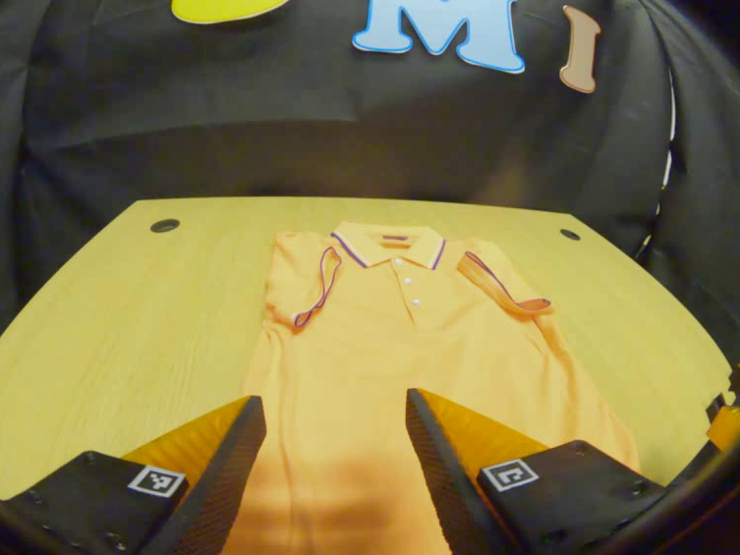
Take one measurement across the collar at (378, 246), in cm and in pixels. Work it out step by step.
Real span ≈ 16.3 cm
Endpoints: (341, 244), (443, 250)
Span in pixels = √((443 − 341)² + (250 − 244)²) = 102 px
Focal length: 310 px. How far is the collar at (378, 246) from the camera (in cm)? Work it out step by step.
Depth = focal length × real span / span in pixels = 310 × 16.3 / 102 = 49.5 cm
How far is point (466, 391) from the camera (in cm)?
23.9
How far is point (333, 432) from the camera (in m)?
0.207
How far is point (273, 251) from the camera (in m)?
0.474
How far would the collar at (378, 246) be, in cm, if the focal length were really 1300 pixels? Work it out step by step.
Depth = focal length × real span / span in pixels = 1300 × 16.3 / 102 = 207.7 cm
